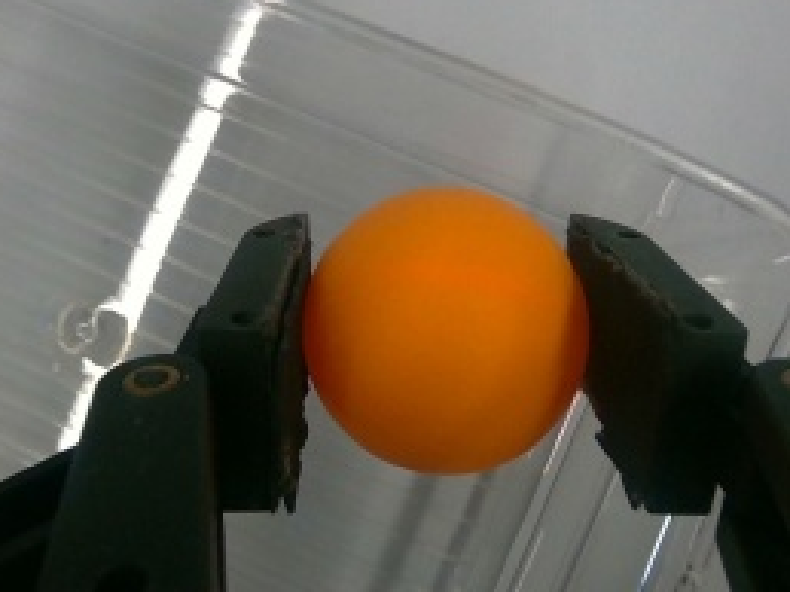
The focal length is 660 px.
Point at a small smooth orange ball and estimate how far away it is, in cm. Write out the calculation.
Position in the image: (446, 309)
Edge pixels: (306, 331), (587, 331)
Size in pixels = 587 - 306 = 281 px
Actual size ~ 3.3 cm
Depth = focal length * actual size / size in pixels = 660 * 3.3 / 281 = 7.8 cm
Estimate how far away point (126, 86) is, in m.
0.183
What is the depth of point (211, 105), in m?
0.182
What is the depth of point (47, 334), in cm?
18.2
